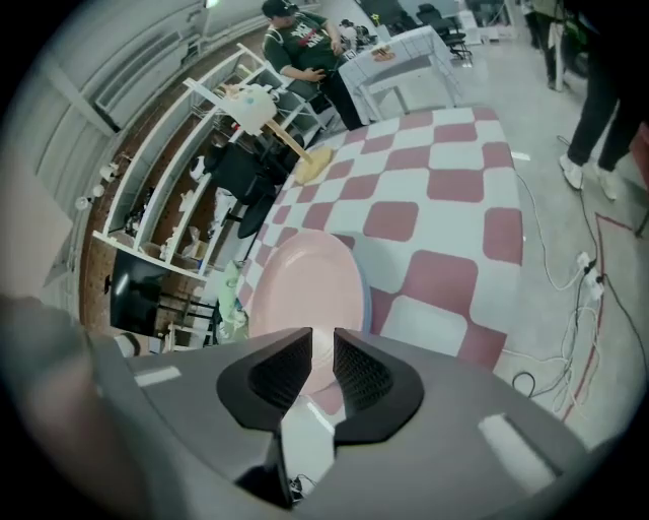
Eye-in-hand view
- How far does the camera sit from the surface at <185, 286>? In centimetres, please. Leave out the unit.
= 193.1
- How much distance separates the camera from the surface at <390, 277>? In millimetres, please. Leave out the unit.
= 200
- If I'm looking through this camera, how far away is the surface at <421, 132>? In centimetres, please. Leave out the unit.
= 24.2
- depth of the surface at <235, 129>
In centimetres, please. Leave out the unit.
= 142.8
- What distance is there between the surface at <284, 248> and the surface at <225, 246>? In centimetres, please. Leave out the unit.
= 245.4
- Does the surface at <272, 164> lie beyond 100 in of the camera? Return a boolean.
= False
